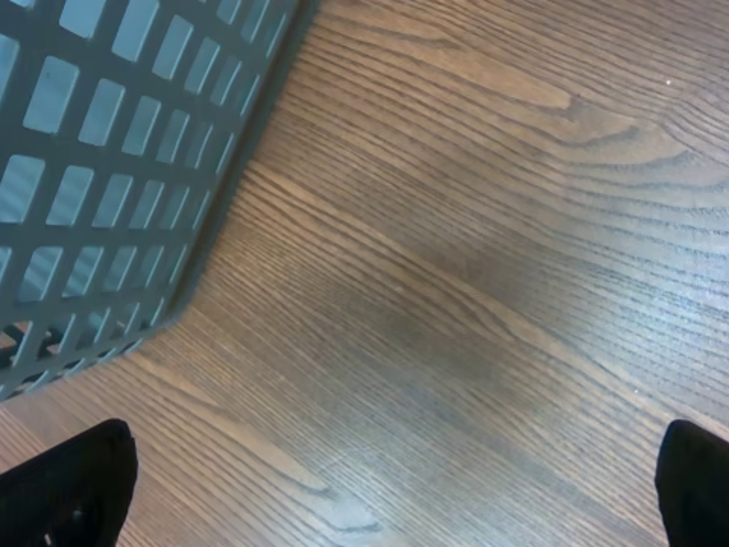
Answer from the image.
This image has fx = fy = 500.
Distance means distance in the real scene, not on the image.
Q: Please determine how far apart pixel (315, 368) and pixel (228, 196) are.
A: 129 mm
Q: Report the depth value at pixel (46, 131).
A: 190 mm
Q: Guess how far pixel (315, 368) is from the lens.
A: 327 mm
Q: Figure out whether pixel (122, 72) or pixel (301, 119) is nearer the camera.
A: pixel (122, 72)
